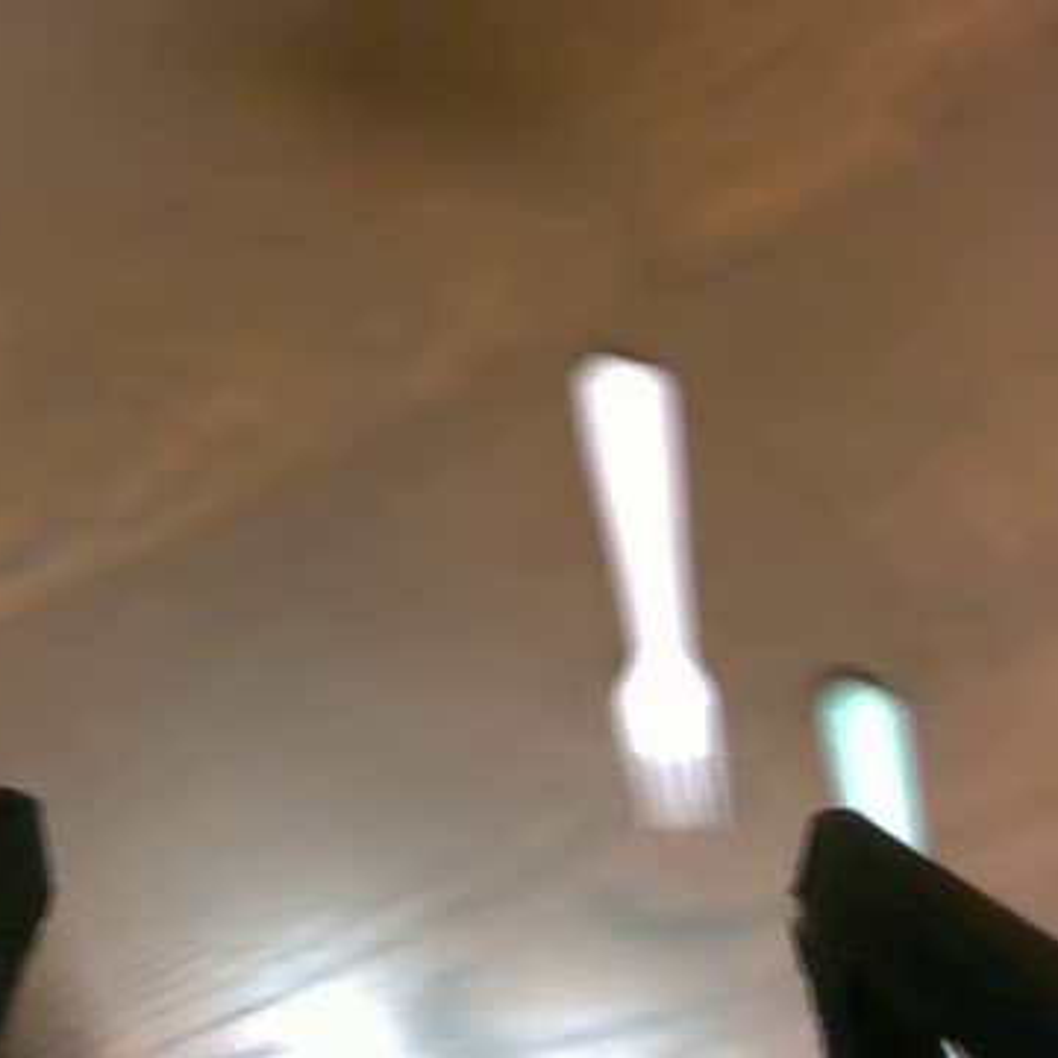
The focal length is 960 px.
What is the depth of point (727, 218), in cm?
32.9
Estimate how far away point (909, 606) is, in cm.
32.8
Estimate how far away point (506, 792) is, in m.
0.330
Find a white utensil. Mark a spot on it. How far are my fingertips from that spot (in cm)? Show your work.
Where the fingertips would meet: at (412, 875), depth ≈ 9.5 cm
White utensil: at (668, 709), depth ≈ 32.9 cm
Forward = object depth − fingertip depth = 32.9 − 9.5 = 23.4 cm
Right of the fingertips ≈ 8.8 cm
Down from the fingertips ≈ 2.9 cm
Distance = √(forward² + right² + down²) = √(23.4² + 8.8² + 2.9²) = 25.2 cm
